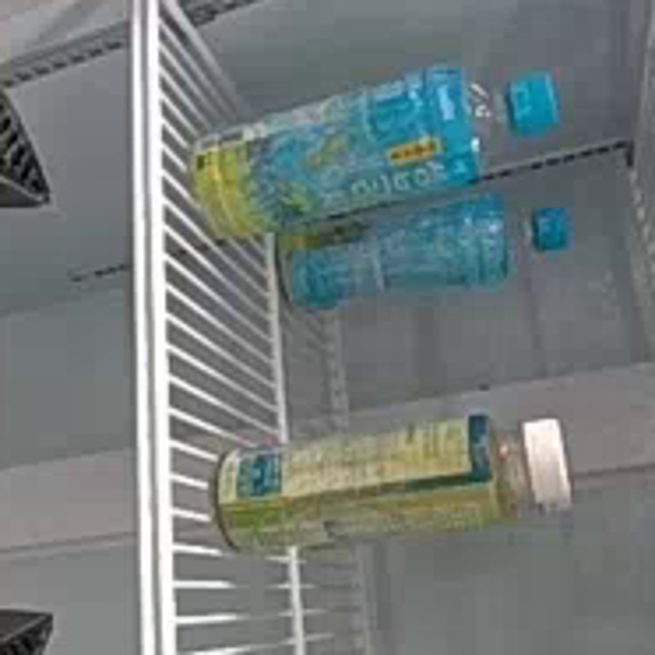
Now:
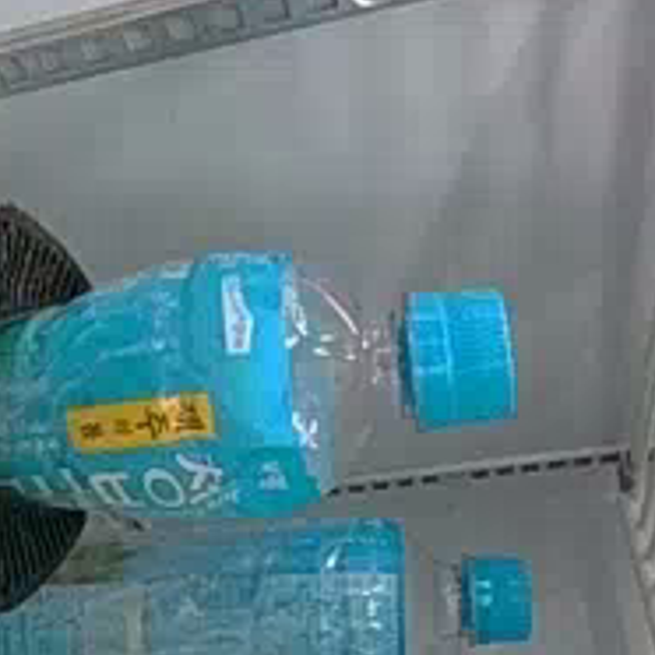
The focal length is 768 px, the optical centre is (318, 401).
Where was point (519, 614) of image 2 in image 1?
[564, 236]
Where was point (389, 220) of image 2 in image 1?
[484, 24]
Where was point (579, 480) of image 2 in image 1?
[600, 162]
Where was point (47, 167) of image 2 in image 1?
[302, 23]
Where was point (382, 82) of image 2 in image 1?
out of view
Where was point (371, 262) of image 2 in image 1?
[473, 47]
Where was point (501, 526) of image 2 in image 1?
[551, 197]
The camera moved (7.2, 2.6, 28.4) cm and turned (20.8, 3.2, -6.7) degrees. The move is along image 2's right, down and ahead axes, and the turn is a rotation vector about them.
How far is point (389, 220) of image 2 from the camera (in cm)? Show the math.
In image 1: (484, 24)
Lens distortion: small
Without the rotation = (484, 24) rotated by (-20.8, -3.2, 6.7) degrees = (449, 347)
Parallax in y = 347 − 220 = 127 px
Pixels from centre = 347 − 401 = -54 px
Depth = (focal length × move down − pixels from centre × move ahead) / parallax = (768 × 2.6 − (-54) × 28.4) / 127 = (1996.8 − (-1533.6)) / 127 = 3530.4 / 127 = 27.8 cm
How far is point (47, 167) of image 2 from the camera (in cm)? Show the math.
In image 1: (302, 23)
Lens distortion: small
Without the rotation = (302, 23) rotated by (-20.8, -3.2, 6.7) degrees = (287, 326)
Parallax in x = 287 − 47 = 240 px
Pixels from centre = 287 − 318 = -31 px
Depth = (focal length × move right − pixels from centre × move ahead) / parallax = (768 × 7.2 − (-31) × 28.4) / 240 = (5529.6 − (-880.4)) / 240 = 6410 / 240 = 26.7 cm
